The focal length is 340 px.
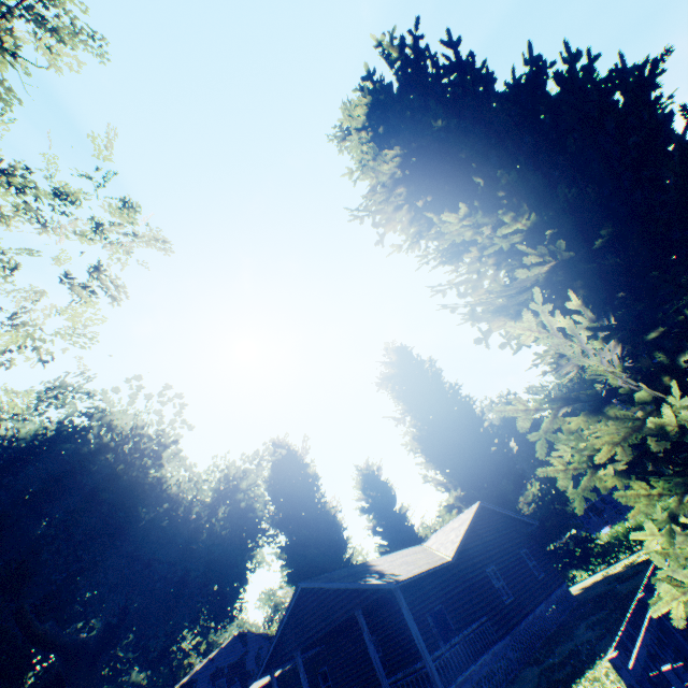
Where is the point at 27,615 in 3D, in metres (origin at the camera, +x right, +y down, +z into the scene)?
(-20.36, 17.46, 22.12)

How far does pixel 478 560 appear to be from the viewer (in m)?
18.4

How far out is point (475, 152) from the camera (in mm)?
6473

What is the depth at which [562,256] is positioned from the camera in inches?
199

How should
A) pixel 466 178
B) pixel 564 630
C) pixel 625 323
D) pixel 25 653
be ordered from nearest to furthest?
pixel 625 323 → pixel 466 178 → pixel 564 630 → pixel 25 653

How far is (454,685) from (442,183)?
653 inches

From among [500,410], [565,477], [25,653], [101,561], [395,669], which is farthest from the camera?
[25,653]

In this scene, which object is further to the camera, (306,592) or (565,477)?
(306,592)

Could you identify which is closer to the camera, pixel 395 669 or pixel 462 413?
pixel 395 669

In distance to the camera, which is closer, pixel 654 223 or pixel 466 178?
pixel 654 223

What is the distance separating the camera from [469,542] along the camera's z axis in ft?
62.5

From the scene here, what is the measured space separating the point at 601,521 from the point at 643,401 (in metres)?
71.1

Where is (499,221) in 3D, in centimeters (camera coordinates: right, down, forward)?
(292, -229, 646)

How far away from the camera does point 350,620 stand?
56.9ft

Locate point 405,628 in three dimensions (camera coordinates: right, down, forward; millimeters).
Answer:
(3302, 15188, 18375)

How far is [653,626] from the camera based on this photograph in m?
6.50

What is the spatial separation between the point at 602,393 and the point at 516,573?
11579 mm

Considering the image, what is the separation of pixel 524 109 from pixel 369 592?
17.2 meters

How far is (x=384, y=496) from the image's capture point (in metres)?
35.2

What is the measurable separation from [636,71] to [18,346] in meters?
11.7

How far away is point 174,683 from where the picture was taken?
49.5 metres

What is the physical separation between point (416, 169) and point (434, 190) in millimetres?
653

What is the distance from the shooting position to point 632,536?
4344mm
